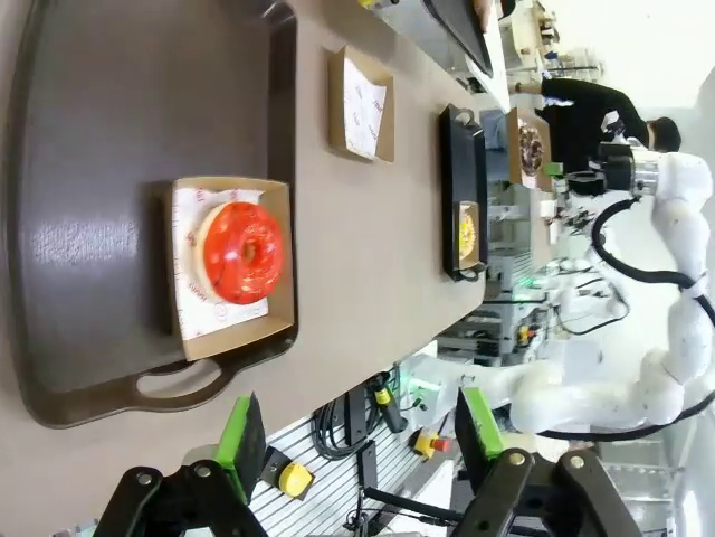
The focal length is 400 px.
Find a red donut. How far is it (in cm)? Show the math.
Position in the image: (240, 252)
Endpoints: (243, 201), (243, 304)
Size in pixels = 304 − 201 = 103 px
Actual size ≈ 9.1 cm
Depth = focal length × actual size ÷ size in pixels = 400 × 9.1 ÷ 103 = 35.3 cm
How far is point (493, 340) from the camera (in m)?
2.602
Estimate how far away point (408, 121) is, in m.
0.689
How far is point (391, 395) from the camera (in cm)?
91.6
